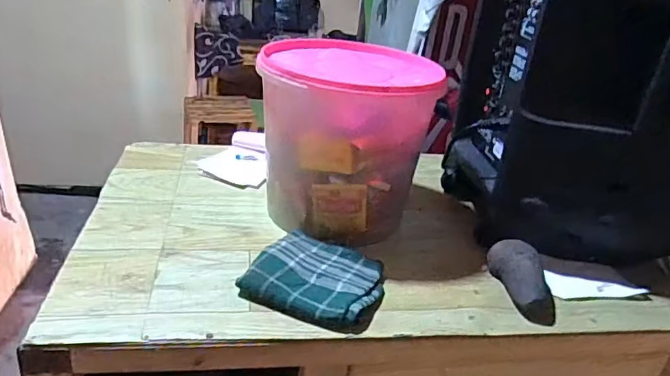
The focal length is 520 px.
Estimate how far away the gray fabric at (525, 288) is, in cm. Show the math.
Edge pixels: (495, 243), (554, 324)
Real span ≈ 12.9 cm
Span in the image = √((554 − 495)² + (324 − 243)²) = 100 px
Depth = focal length × real span ÷ span in the image = 520 × 12.9 ÷ 100 = 67.1 cm
